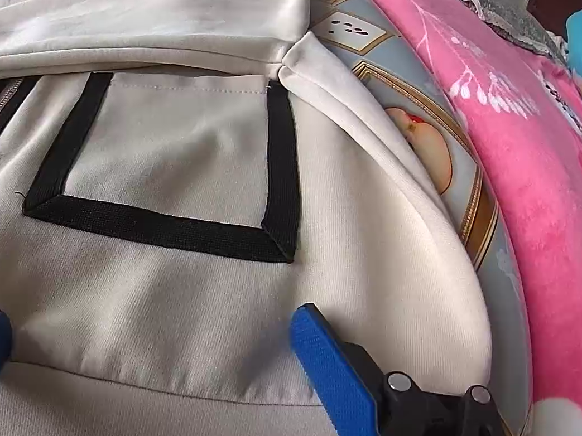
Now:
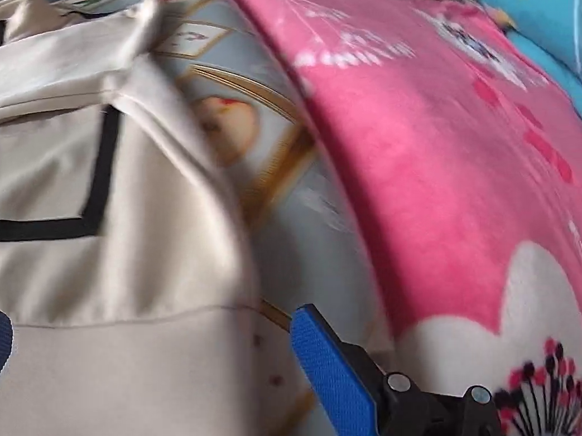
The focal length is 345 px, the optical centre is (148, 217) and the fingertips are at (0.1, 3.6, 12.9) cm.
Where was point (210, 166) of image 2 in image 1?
[436, 197]
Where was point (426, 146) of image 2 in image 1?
[569, 221]
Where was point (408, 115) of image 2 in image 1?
[556, 183]
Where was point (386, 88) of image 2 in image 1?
[536, 146]
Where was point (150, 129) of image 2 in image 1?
[351, 127]
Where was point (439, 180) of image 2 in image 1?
[579, 260]
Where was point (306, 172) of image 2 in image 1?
[495, 227]
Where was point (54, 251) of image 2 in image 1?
[228, 275]
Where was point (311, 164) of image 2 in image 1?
[497, 217]
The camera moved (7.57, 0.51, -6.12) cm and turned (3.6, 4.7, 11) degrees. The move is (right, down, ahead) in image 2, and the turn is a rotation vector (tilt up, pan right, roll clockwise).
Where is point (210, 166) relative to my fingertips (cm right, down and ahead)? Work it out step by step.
In image 1: (436, 197)
Lens distortion: too large to triangulate
Depth ~ 17.5 cm
Right of the camera = (x - centre x) * depth / focal length = (210 - 148) * 17.5 / 345 = 3.1 cm
Down from the camera = (y - centre y) * depth / focal length = (166 - 217) * 17.5 / 345 = -2.6 cm
Offset = (right, down, depth) - fingertips = (3.1, -2.6, 17.5) - (0.1, 3.6, 12.9) = (3.0, -6.2, 4.6) cm
If I closed now, would that point be between the fingertips? no
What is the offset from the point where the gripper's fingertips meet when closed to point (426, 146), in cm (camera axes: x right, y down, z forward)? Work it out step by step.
In image 1: (569, 221)
Lens distortion: too large to triangulate
Depth ~ 16.8 cm
Right of the camera ~ 18.2 cm
Down from the camera ~ -4.7 cm
Offset = (right, down, depth) - fingertips = (18.2, -4.7, 16.8) - (0.1, 3.6, 12.9) = (18.1, -8.3, 3.9) cm
If I closed now, would that point be between the fingertips? no
